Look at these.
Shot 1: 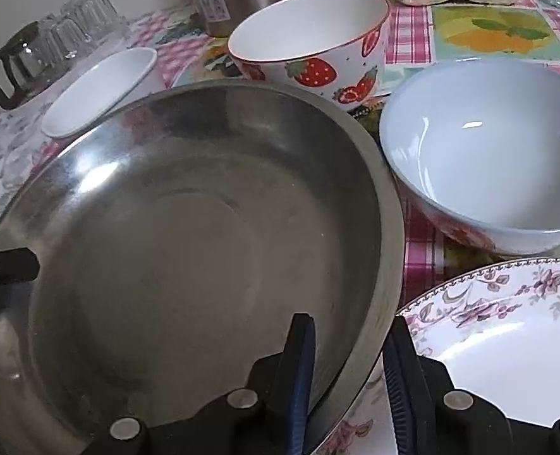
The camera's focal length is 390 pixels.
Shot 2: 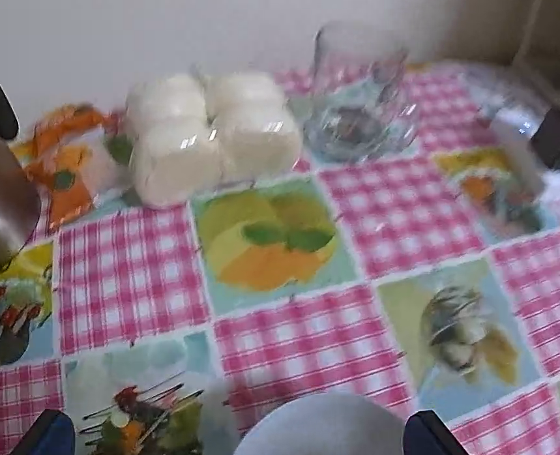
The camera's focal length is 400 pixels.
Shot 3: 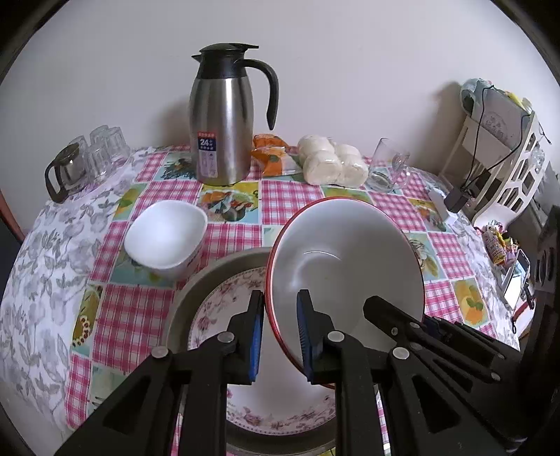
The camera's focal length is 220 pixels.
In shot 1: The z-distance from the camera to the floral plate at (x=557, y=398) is 4.4 inches.
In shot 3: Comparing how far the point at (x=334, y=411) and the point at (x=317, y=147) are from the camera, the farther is the point at (x=317, y=147).
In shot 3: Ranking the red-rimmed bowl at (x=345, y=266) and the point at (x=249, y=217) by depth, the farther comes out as the point at (x=249, y=217).
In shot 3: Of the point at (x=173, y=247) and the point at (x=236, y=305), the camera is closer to the point at (x=236, y=305).
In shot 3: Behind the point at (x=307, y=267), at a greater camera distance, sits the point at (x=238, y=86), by 4.8 inches.
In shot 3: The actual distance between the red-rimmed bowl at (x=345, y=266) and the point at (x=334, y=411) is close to 5.5 inches.
